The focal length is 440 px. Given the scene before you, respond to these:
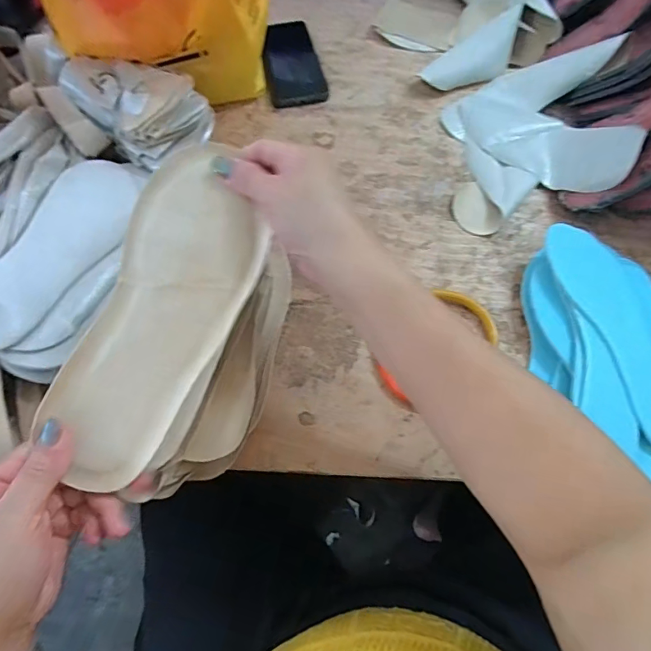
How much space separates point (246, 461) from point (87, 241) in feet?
0.868

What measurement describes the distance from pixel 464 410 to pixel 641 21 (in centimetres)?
57.4

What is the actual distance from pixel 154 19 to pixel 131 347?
31.4 centimetres

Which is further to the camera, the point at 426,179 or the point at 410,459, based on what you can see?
the point at 426,179

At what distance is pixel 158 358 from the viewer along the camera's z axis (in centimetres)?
28.8

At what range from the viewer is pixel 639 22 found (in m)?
0.533

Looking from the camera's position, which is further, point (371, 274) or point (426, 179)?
point (426, 179)

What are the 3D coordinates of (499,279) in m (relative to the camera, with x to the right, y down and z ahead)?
(0.180, -0.047, 0.456)

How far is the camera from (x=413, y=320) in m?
0.278

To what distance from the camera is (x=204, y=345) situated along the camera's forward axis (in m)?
0.293

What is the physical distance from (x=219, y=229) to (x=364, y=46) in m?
0.480

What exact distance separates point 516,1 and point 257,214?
55.7 cm

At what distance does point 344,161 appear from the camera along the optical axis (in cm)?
53.6

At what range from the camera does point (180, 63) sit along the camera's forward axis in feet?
1.698

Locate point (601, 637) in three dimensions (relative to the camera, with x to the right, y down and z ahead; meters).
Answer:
(0.131, 0.147, 0.207)

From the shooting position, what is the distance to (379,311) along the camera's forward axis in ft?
0.937

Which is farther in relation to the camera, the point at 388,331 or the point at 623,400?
the point at 623,400

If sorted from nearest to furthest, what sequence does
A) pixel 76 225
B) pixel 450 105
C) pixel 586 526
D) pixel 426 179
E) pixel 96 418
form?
pixel 586 526 → pixel 96 418 → pixel 76 225 → pixel 426 179 → pixel 450 105

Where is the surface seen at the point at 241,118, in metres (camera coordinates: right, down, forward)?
(-0.109, -0.266, 0.566)

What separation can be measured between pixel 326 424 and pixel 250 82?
44.2 centimetres

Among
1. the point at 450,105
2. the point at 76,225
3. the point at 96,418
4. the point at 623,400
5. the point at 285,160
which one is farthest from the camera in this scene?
the point at 450,105

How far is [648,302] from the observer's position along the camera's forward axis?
42.5 cm

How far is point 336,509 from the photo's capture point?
102.1cm
